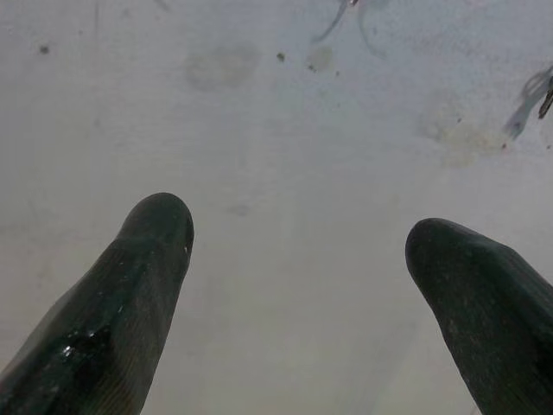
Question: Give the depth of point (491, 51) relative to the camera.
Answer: 35.8 cm

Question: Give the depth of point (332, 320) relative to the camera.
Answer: 51.3 cm

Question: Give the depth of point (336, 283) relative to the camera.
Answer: 48.3 cm

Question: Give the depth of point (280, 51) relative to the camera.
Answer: 35.2 cm

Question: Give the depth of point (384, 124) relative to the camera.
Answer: 38.9 cm

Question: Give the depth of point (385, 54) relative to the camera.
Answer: 35.6 cm

